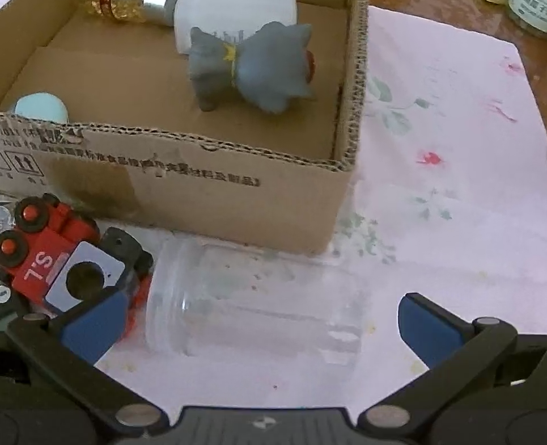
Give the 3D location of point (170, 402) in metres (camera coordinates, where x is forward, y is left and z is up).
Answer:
(0.184, 0.048, -0.086)

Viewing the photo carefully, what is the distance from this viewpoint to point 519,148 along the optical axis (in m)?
0.282

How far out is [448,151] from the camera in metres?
0.274

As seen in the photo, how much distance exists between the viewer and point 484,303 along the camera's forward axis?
21.8cm

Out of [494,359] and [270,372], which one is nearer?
[494,359]

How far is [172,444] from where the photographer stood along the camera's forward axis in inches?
2.02

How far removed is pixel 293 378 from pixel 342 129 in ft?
0.401

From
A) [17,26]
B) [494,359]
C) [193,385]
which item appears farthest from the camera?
[17,26]

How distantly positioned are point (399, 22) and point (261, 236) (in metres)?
0.270

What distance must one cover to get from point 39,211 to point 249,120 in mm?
134

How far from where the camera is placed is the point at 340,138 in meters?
0.199

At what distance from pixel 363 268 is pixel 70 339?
0.165m

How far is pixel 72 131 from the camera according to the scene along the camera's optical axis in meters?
0.164

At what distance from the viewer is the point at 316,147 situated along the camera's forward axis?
9.67 inches

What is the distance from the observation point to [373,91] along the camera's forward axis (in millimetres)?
298

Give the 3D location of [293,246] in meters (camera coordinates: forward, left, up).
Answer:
(0.215, -0.010, -0.012)

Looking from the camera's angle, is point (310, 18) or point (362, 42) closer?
point (362, 42)

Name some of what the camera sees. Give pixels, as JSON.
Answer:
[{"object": "clear jar", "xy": [255, 305]}]
